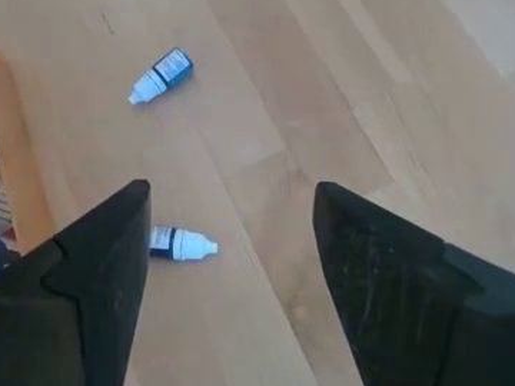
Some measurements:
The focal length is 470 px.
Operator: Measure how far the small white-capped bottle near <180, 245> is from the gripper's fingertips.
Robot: About 167 mm.
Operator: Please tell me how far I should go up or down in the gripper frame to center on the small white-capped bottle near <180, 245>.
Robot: 99 mm down.
